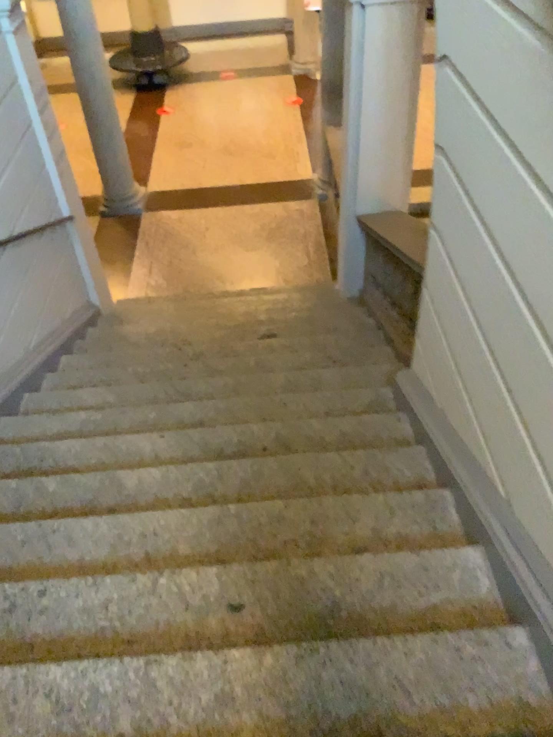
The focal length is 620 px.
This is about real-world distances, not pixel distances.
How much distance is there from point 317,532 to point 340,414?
1.06 meters

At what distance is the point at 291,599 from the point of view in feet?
6.40

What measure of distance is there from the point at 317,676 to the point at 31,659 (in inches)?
34.0

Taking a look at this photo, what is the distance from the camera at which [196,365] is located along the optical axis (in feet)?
13.5

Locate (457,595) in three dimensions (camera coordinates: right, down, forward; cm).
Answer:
(57, 73, 192)

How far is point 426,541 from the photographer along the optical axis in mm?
2164

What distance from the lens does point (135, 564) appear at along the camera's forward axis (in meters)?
2.18

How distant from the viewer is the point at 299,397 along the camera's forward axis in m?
3.52

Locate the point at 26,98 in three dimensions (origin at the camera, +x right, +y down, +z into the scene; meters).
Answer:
(-1.60, -1.69, 3.97)

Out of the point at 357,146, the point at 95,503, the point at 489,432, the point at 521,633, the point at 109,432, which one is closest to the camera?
the point at 521,633

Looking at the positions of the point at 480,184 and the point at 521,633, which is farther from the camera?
the point at 480,184

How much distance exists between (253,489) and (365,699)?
1126mm

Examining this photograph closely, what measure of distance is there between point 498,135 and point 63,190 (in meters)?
3.54

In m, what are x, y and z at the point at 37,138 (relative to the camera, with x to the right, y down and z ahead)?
(-1.57, -1.47, 4.07)

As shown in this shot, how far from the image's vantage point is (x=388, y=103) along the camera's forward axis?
431cm

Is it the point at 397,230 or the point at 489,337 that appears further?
the point at 397,230

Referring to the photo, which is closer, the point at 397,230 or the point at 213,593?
the point at 213,593

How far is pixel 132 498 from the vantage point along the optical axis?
261 centimetres

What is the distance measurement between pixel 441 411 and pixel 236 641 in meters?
1.35

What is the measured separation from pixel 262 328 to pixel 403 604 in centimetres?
315

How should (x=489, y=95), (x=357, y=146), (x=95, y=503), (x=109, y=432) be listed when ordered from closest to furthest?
1. (x=489, y=95)
2. (x=95, y=503)
3. (x=109, y=432)
4. (x=357, y=146)

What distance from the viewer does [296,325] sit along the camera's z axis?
487 centimetres

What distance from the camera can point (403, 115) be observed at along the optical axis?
174 inches
